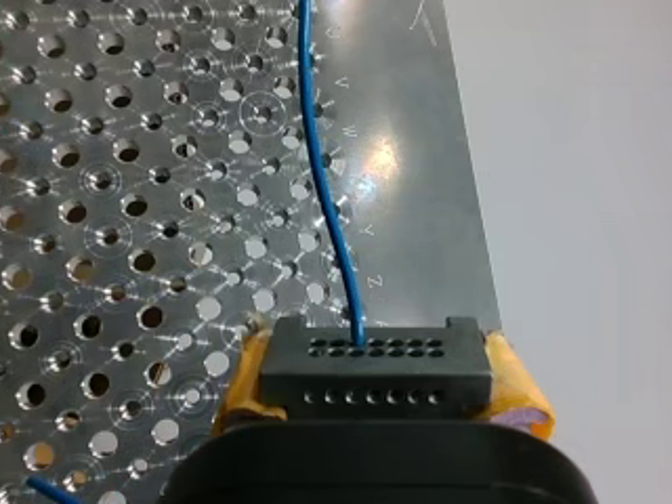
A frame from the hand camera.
The distance from the camera to point <253, 202> is 23.8 centimetres.
The camera sees point <662, 103> at a depth of 29.0 centimetres.
The real-world distance between point <173, 253> and point <582, 213> is approximately 17.2 centimetres.
From the lens, point <582, 213> is about 27.2 centimetres away.
